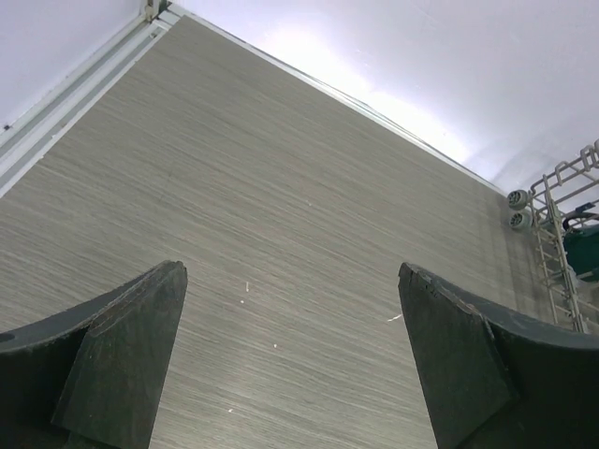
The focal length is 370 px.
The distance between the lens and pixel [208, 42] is 54.9 centimetres.
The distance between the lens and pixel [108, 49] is 47.9 centimetres.
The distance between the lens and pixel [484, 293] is 52.6 centimetres.
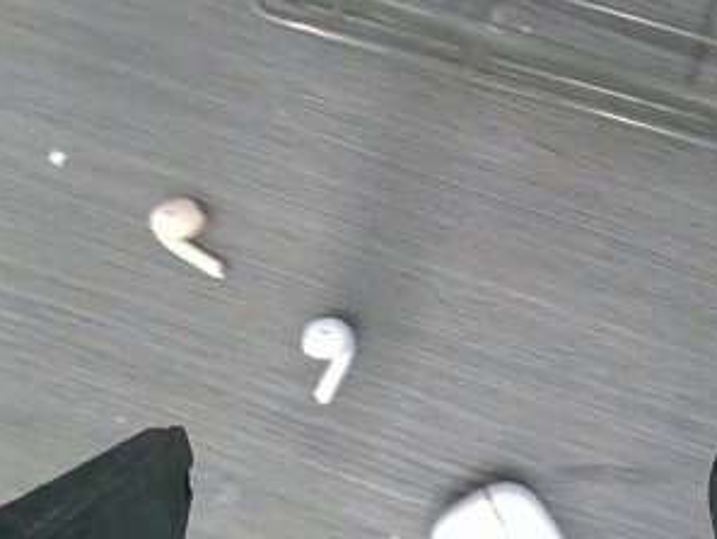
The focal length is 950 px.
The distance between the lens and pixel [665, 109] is 33.4 centimetres.
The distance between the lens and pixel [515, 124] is 34.0 centimetres.
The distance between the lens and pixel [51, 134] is 35.3 centimetres.
